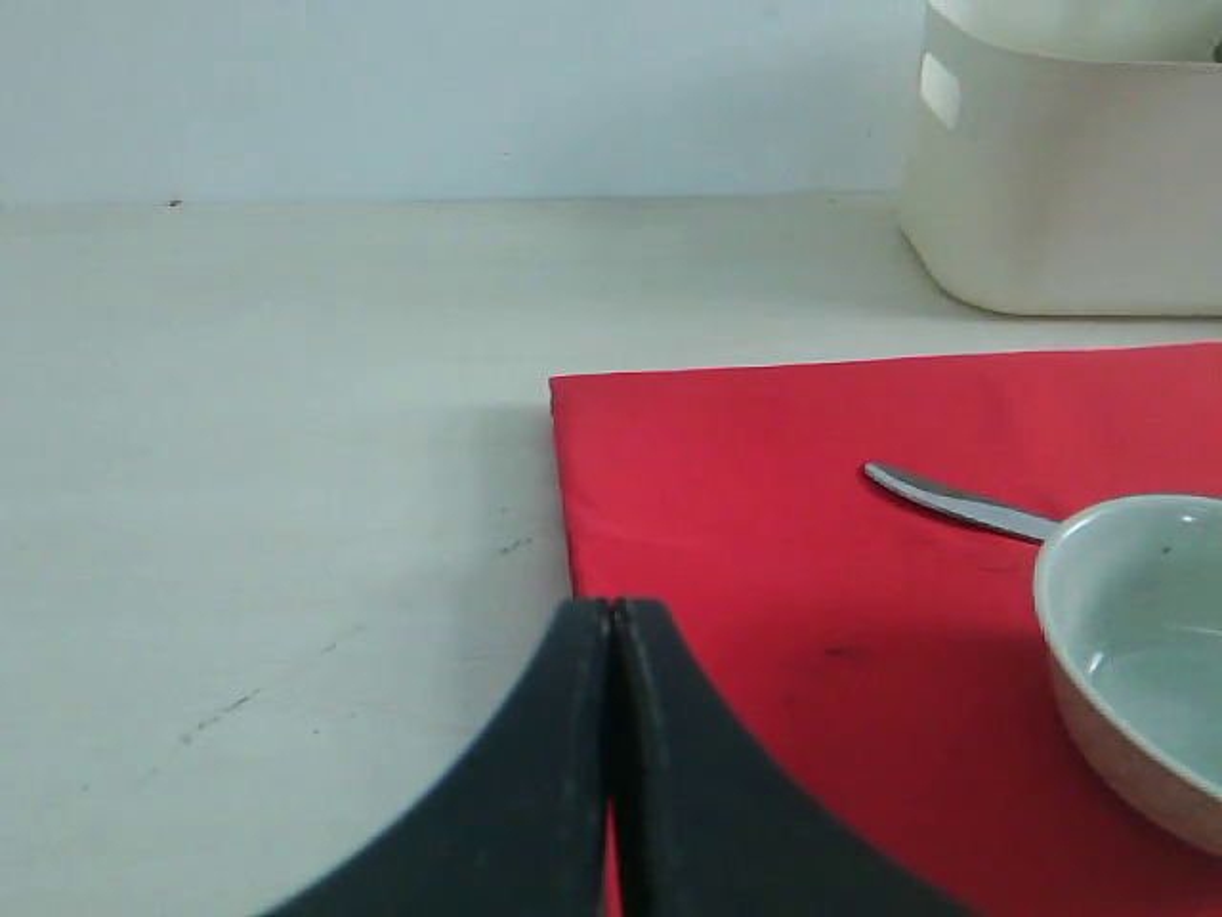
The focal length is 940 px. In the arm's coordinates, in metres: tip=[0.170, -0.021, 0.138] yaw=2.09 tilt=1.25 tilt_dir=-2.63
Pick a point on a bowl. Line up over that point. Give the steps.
Bowl: at (1131, 568)
Where the gripper would land: below the image
Gap right in the image ≈ 0.167 m
Gap up in the image ≈ 0.131 m
Image right, in the arm's axes = (cos(yaw), sin(yaw)) = (cos(2.09), sin(2.09)) = (-0.496, 0.868)
Image up, in the arm's axes = (-sin(yaw), cos(yaw)) = (-0.868, -0.496)
Move = gap right × image right + gap up × image up = 0.167 × (-0.496, 0.868) + 0.131 × (-0.868, -0.496) = (-0.197, 0.080) m
Target = tip + move = (0.170, -0.021) + (-0.197, 0.080) = (-0.027, 0.059) m
Distance to move = √((-0.197)² + 0.080²) = 0.213 m
Lined up before the move (within 0.02 m)? 0.213 ≥ 0.02, so no
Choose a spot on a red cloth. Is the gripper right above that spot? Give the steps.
Red cloth: at (860, 625)
Where the gripper would land: below the image
Gap right in the image ≈ 0.088 m
Gap up in the image ≈ 0.133 m
Image right, in the arm's axes = (cos(yaw), sin(yaw)) = (cos(2.09), sin(2.09)) = (-0.496, 0.868)
Image up, in the arm's axes = (-sin(yaw), cos(yaw)) = (-0.868, -0.496)
Move = gap right × image right + gap up × image up = 0.088 × (-0.496, 0.868) + 0.133 × (-0.868, -0.496) = (-0.159, 0.010) m
Target = tip + move = (0.170, -0.021) + (-0.159, 0.010) = (0.011, -0.011) m
Distance to move = √((-0.159)² + 0.010²) = 0.159 m
Lined up (within 0.02 m)? 0.159 ≥ 0.02, so no
